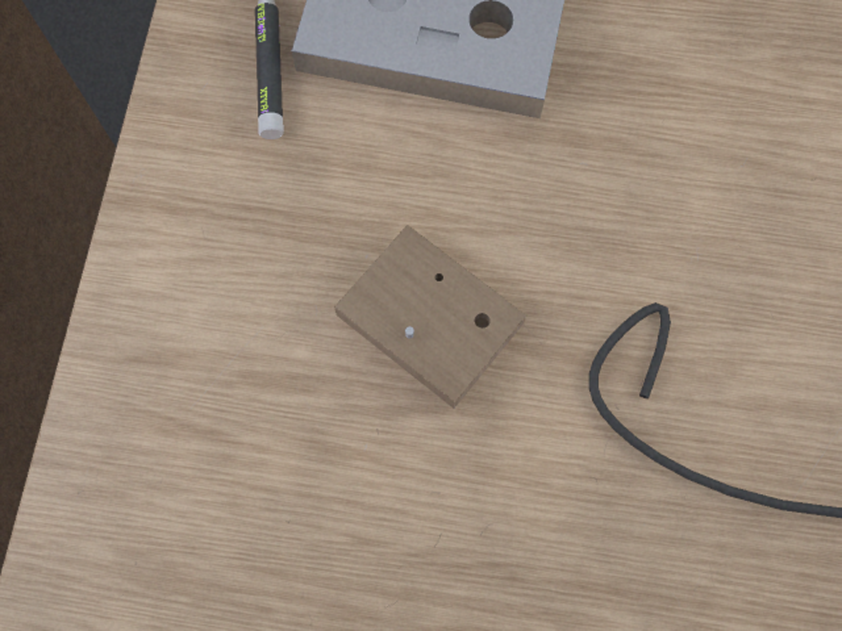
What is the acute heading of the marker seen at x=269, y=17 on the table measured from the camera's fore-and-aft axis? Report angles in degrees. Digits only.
6

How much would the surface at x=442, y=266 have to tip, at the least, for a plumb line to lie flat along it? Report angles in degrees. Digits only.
89

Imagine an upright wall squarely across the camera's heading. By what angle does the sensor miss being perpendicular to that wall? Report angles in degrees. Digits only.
17

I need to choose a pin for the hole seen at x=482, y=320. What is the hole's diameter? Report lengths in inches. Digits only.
0.4

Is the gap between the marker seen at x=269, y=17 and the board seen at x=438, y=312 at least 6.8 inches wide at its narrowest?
no

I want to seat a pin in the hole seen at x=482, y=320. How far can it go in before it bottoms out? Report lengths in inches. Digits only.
0.4

